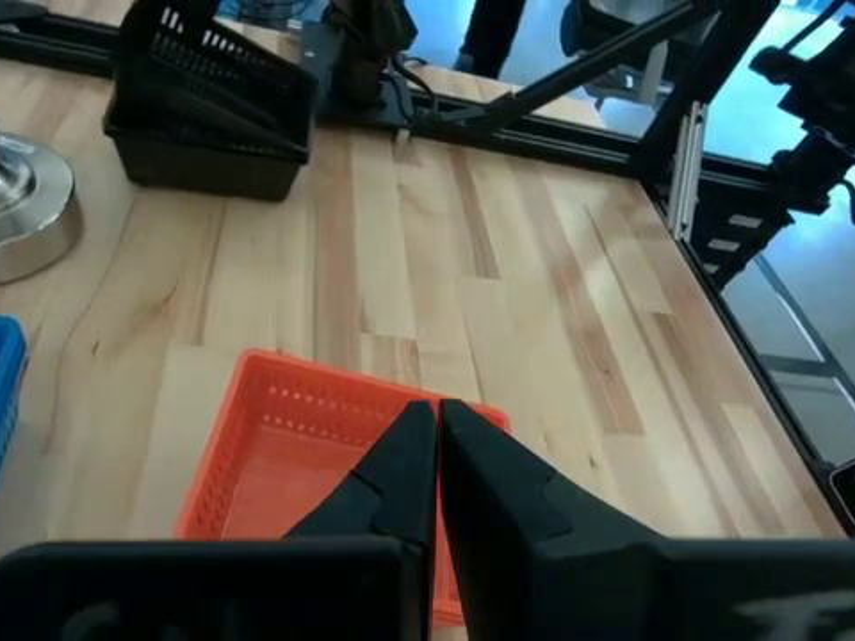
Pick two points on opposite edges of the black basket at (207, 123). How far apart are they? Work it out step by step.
Actual size ≈ 17.0 cm
Opposite edges: (115, 86), (312, 111)
Size in the image = sqrt((312 - 115)^2 + (111 - 86)^2) = 199 px
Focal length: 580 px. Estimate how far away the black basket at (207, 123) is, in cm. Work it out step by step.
Distance = focal length * actual size / size in the image = 580 * 17.0 / 199 = 49.5 cm
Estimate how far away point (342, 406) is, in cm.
33.7
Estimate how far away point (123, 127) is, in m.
0.447
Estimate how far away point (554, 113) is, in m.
0.778
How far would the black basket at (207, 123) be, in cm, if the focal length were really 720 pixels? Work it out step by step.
Distance = focal length * actual size / size in the image = 720 * 17.0 / 199 = 61.5 cm
